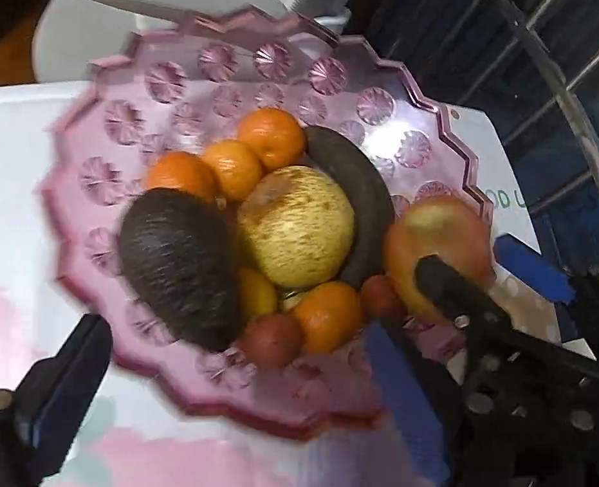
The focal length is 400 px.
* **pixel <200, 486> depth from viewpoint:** 19.8 centimeters
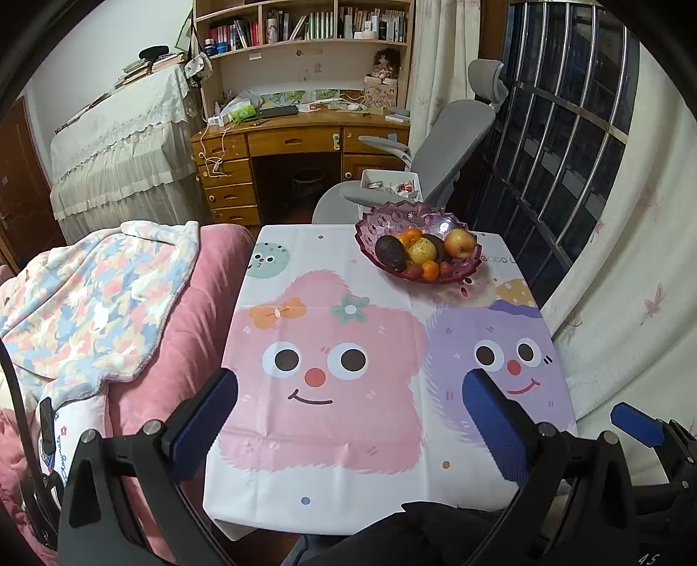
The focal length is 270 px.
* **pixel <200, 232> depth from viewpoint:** 83.8 centimeters
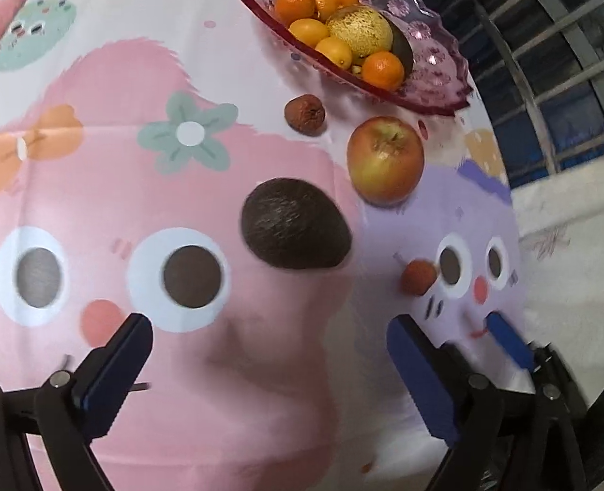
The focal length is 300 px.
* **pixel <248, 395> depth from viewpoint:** 18.5 centimeters
